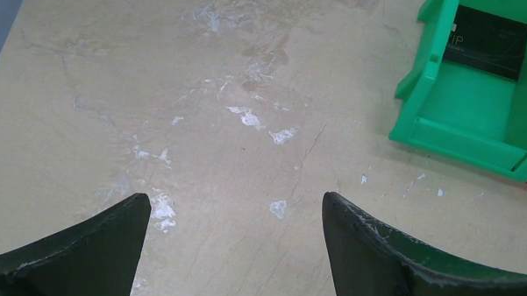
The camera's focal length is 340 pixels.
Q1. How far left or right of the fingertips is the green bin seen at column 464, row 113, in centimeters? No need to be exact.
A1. That's 22 centimeters right.

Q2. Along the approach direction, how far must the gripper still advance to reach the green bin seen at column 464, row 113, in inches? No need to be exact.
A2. Around 6 inches to go.

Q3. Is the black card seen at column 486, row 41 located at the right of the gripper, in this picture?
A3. yes

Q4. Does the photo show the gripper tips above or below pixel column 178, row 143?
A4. In the photo, the gripper tips are below pixel column 178, row 143.

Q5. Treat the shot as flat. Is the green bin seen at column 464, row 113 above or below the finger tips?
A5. The green bin seen at column 464, row 113 appears above the finger tips in the shot.

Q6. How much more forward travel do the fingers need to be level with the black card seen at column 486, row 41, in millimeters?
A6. Looks like 220 millimeters.

